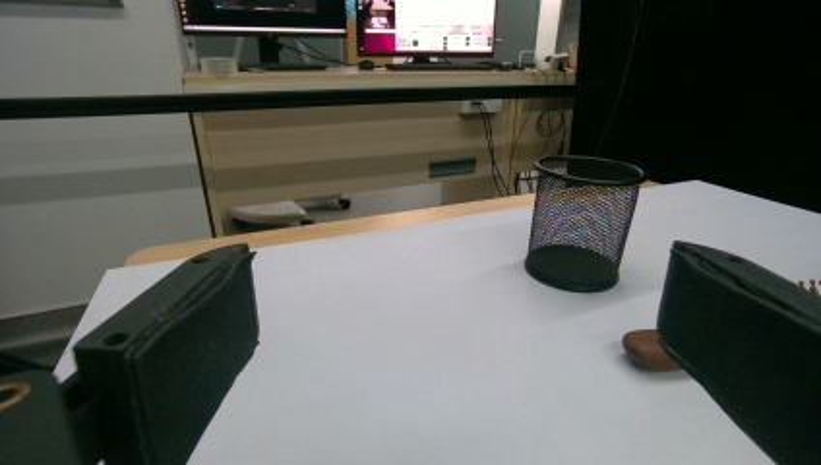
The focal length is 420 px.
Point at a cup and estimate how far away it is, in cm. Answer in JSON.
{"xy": [585, 200], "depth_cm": 32.7}
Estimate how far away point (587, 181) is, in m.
0.317
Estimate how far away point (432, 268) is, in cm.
39.1
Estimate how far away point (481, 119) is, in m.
1.628
